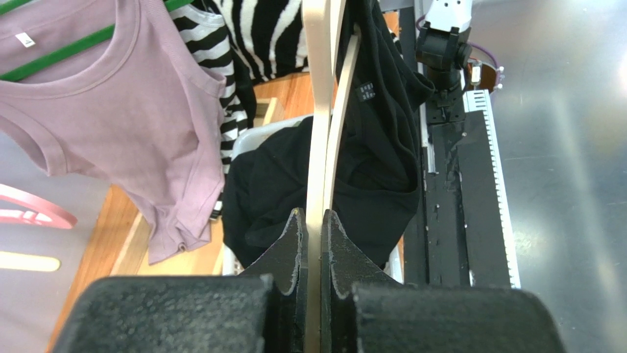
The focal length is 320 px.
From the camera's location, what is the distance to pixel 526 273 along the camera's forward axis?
1.539 ft

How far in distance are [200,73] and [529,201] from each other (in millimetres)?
547

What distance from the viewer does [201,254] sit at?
62.7 cm

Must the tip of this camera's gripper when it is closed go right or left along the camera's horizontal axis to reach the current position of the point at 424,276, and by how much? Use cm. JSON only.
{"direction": "right", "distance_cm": 17.4}

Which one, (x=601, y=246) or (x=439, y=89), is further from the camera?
(x=439, y=89)

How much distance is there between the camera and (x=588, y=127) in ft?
1.758

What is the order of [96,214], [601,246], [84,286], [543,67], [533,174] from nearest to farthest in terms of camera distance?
[601,246]
[533,174]
[543,67]
[84,286]
[96,214]

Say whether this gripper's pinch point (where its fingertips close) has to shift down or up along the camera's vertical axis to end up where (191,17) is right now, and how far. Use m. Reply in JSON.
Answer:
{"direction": "up", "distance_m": 0.234}

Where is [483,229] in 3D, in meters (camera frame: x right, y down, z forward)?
(0.267, 0.080, 0.509)

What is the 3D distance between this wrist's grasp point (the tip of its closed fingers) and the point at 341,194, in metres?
0.263

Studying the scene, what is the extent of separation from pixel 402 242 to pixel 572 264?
24.3 cm

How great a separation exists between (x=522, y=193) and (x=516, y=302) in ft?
1.901

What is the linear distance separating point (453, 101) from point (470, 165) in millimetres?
140

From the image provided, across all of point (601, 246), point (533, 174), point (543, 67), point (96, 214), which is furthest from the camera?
point (96, 214)

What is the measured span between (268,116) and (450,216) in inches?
15.95

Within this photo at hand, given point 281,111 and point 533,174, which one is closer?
point 533,174

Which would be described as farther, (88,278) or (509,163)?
(88,278)

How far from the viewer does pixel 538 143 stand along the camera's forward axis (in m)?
0.546

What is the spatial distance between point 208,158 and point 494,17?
26.64 inches

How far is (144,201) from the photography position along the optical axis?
0.638 metres

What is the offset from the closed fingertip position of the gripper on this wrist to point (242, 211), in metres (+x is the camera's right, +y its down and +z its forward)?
(-0.124, 0.034, 0.379)

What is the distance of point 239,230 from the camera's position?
20.08 inches

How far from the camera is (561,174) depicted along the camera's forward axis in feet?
1.687

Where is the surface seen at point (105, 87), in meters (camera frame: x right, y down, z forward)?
(-0.293, -0.127, 0.434)

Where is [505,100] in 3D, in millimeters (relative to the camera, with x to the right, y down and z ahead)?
(355, -150, 598)

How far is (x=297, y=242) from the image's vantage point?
0.335 ft
